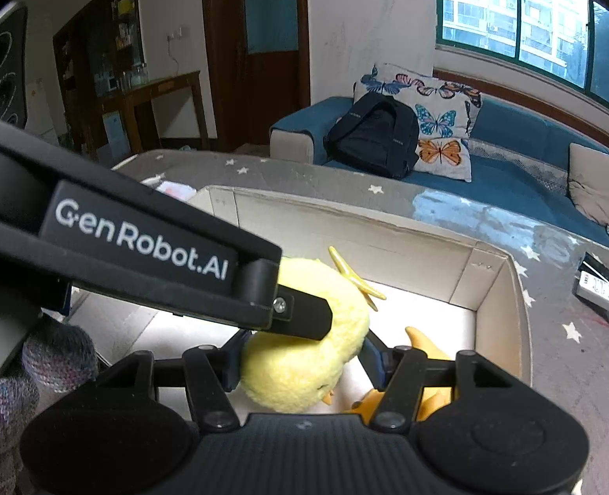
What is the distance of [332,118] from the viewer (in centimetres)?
120.5

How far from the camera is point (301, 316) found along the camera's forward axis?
104 mm

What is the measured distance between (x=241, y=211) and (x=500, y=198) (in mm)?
1209

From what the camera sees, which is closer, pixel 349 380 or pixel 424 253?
pixel 349 380

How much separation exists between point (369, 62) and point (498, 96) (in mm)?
869

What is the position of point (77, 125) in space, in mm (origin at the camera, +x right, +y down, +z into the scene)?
(-3181, -1771, 2893)

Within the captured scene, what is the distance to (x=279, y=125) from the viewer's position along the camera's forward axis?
3.730 ft

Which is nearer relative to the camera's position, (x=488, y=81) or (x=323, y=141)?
(x=323, y=141)

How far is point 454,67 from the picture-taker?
1.594 metres

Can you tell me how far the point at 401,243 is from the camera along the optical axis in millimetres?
224

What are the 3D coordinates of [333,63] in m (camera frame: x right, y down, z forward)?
(0.187, -1.188, 1.605)

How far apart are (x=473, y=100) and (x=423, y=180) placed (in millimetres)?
571

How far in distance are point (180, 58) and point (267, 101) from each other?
881 millimetres

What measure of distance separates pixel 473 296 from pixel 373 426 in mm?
209

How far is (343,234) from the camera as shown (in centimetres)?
24.4

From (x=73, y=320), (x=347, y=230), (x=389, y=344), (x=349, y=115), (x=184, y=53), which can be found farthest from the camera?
(x=184, y=53)

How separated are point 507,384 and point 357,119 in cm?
120.4

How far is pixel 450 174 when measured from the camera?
1163 mm

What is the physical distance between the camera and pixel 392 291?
249 millimetres

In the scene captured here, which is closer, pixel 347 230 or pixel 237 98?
pixel 347 230

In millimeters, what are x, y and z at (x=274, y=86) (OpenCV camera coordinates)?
(-236, -1264, 2029)

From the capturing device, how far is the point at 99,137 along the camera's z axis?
3.228 meters

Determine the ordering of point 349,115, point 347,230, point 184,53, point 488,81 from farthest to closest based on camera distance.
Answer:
point 184,53
point 488,81
point 349,115
point 347,230
